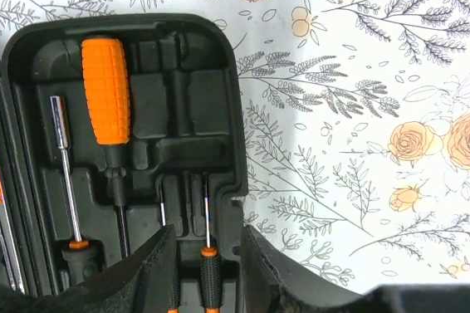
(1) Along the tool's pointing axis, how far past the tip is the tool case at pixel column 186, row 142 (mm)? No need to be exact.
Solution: 78
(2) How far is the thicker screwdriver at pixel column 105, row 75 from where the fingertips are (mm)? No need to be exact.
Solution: 114
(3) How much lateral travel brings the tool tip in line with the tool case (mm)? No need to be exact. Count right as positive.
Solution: -14
